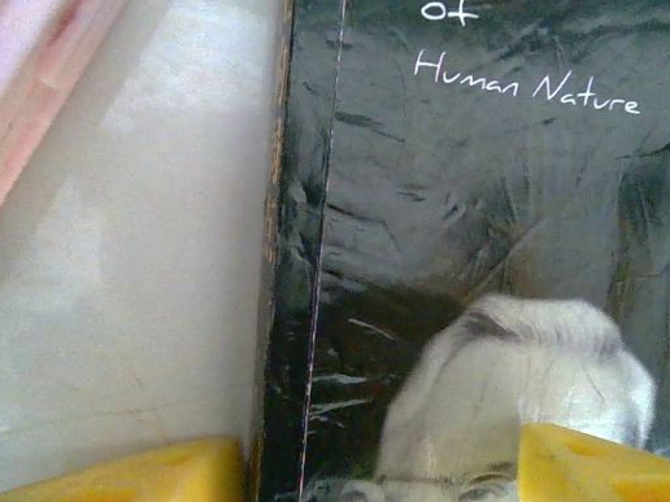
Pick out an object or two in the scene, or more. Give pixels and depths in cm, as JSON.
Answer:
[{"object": "pink strap", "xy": [27, 66], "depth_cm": 7.2}]

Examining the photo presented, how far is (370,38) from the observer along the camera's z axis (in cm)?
7.0

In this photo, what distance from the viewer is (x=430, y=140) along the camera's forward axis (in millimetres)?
73

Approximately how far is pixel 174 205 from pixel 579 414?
0.075 meters

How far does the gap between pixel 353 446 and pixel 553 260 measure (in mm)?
46

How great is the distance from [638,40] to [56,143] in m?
0.088

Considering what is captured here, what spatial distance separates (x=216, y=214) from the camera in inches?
3.20

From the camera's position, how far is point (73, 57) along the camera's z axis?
0.239ft

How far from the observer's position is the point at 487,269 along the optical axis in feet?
0.255

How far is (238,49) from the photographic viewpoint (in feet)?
0.257

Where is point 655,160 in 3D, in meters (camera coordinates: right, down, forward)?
(0.052, -0.015, 0.079)

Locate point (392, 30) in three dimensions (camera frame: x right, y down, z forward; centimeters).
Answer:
(0.8, -3.0, 7.0)

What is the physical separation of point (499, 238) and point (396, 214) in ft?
0.055

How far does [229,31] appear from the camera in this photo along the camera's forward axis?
0.255 feet

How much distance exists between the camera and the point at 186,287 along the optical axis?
8.2 cm
